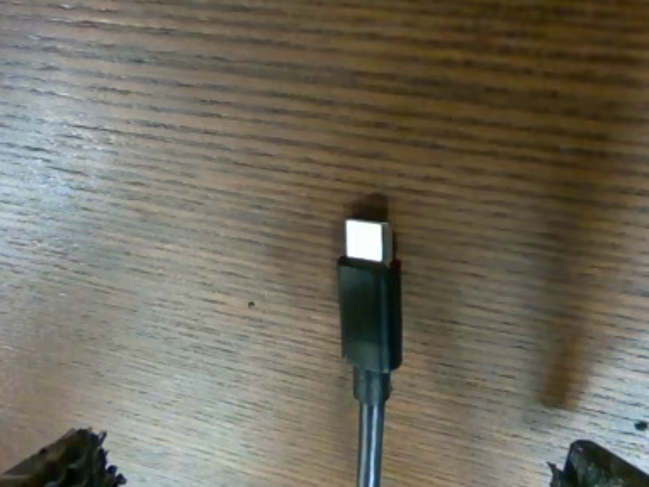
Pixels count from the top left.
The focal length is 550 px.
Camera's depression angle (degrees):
53 deg
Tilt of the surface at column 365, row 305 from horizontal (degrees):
14 deg
